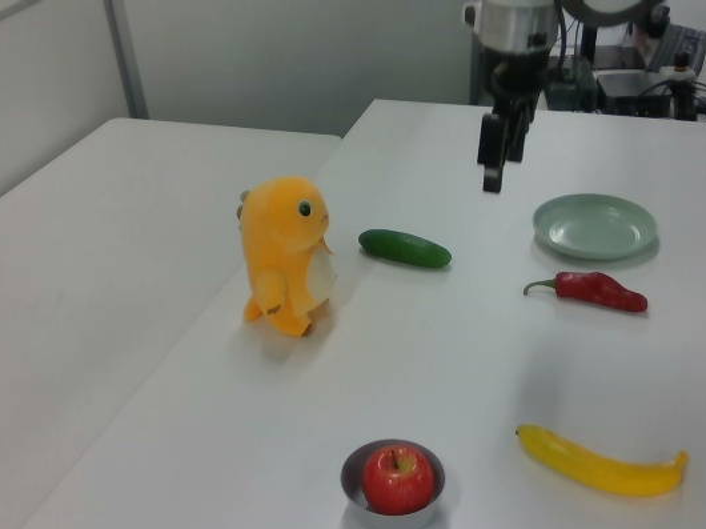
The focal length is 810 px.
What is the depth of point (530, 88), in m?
0.933
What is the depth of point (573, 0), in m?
0.785
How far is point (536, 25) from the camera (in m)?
0.884
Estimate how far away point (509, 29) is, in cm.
89.0
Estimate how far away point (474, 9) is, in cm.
95.0
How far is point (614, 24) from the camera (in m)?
0.794
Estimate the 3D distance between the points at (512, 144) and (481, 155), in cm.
4.4
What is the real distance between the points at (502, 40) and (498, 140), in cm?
10.9
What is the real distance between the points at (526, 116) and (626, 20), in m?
0.216
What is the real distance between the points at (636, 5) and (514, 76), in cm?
17.4
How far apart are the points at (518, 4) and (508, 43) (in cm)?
4.2
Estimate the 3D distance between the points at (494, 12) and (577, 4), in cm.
12.6
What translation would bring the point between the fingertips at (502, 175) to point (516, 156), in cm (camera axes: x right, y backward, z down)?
2.3, -2.5, -2.9
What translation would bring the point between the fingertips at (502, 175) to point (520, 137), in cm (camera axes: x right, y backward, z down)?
2.4, -0.8, -4.9
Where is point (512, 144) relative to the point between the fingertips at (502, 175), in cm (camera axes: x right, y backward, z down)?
-0.4, 7.0, -2.4
